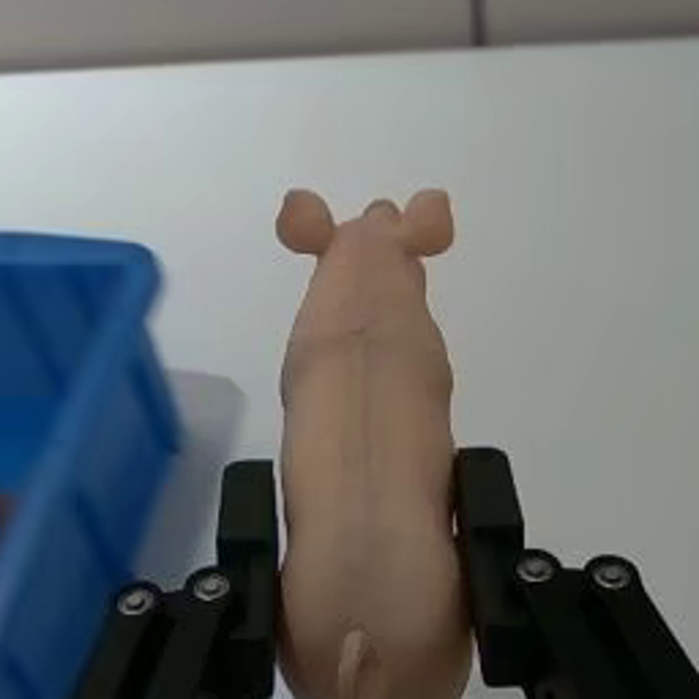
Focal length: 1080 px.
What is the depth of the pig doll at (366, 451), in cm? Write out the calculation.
True size ≈ 2.7 cm
Opposite edges: (278, 452), (453, 451)
Size in the image = √((453 − 278)² + (452 − 451)²) = 175 px
Depth = focal length × true size / size in the image = 1080 × 2.7 / 175 = 16.7 cm
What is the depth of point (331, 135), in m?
0.47
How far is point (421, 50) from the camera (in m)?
0.52
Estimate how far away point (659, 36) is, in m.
0.51
